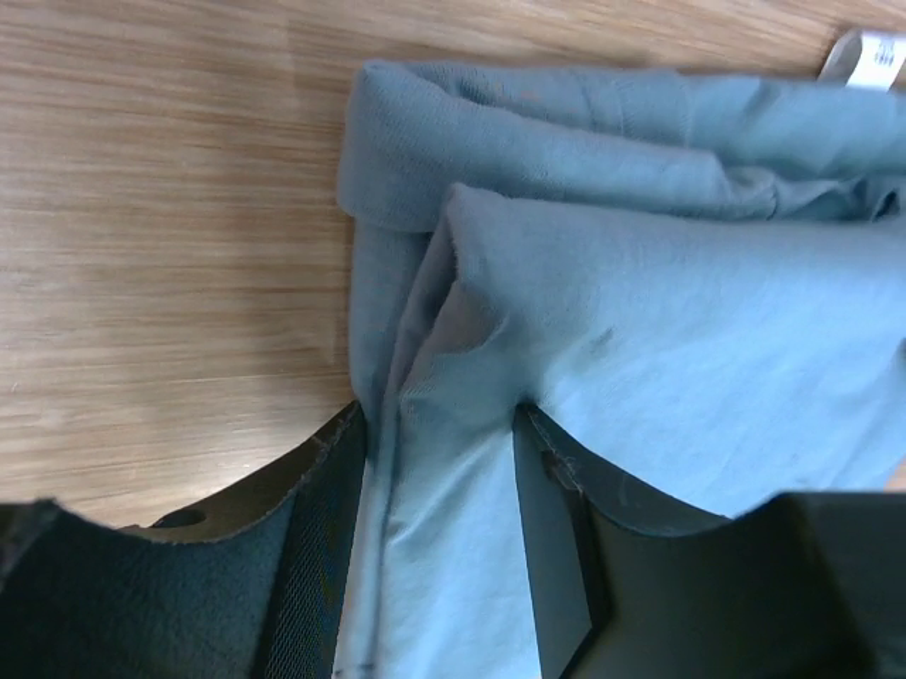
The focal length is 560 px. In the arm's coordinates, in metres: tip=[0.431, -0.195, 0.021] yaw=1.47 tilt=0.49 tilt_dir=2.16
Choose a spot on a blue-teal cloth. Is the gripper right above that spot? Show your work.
Blue-teal cloth: at (658, 255)
Going straight down, the gripper lands at: (441, 410)
Gap right in the image ≈ 0.055 m
Gap up in the image ≈ 0.039 m
Image right, in the arm's axes = (cos(yaw), sin(yaw)) = (cos(1.47), sin(1.47)) = (0.101, 0.995)
Image up, in the arm's axes = (-sin(yaw), cos(yaw)) = (-0.995, 0.101)
Move = gap right × image right + gap up × image up = 0.055 × (0.101, 0.995) + 0.039 × (-0.995, 0.101) = (-0.033, 0.059) m
New position = tip + move = (0.431, -0.195) + (-0.033, 0.059) = (0.398, -0.136) m
Distance to move = √((-0.033)² + 0.059²) = 0.068 m
Lined up (within 0.02 m)? 0.068 ≥ 0.02, so no
